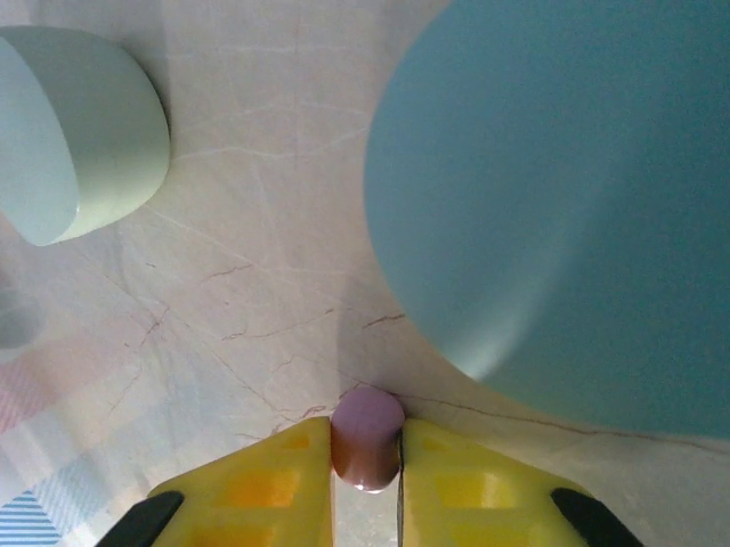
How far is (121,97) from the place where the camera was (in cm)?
8.9

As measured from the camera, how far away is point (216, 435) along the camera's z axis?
0.510 feet

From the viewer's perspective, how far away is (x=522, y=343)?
6.5cm

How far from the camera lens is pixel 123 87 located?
0.090 meters

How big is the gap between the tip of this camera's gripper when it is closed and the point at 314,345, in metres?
0.024

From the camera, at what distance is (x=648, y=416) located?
0.203ft

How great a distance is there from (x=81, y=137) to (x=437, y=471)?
0.086m

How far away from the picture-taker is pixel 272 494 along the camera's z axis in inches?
2.82

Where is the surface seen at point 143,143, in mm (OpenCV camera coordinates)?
(-45, -28, 93)

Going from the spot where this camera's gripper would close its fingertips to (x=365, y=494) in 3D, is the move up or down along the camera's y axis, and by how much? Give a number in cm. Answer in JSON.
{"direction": "down", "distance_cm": 2.1}

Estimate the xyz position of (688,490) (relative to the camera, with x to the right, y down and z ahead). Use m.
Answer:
(0.047, 0.031, 0.064)

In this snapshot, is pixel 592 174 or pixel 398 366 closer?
pixel 592 174

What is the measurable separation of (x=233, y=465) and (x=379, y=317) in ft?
0.118

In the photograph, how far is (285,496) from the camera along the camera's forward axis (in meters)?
0.071

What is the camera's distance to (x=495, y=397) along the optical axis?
7.7 centimetres

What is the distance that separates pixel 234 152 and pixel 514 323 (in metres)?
0.064

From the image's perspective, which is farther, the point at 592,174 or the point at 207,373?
the point at 207,373

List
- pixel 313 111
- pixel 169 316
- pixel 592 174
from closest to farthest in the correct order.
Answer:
pixel 592 174 → pixel 313 111 → pixel 169 316

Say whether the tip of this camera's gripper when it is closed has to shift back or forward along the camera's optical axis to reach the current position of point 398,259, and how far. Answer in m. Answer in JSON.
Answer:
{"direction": "back", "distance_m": 0.018}

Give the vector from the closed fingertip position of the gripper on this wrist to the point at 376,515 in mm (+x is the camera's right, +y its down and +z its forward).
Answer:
(3, 27, 22)

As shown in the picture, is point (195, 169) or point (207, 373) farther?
point (207, 373)

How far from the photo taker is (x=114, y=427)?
8.97 inches

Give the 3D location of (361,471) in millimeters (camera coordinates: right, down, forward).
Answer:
(0, 37, 85)

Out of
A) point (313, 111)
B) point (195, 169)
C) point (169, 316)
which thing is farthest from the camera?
point (169, 316)

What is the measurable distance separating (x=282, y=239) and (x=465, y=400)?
0.048 m

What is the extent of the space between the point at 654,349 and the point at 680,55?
3.3 centimetres
